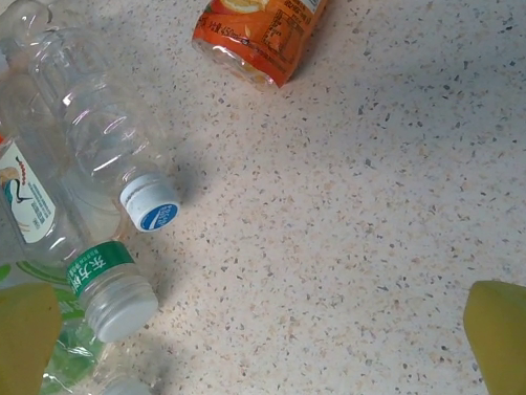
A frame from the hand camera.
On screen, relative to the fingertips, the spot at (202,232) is higher.
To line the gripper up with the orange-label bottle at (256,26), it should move 0.0 inches to the left and 1.4 inches up.
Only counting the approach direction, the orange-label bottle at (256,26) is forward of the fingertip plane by 6.2 inches.
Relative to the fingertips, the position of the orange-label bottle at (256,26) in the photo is higher.
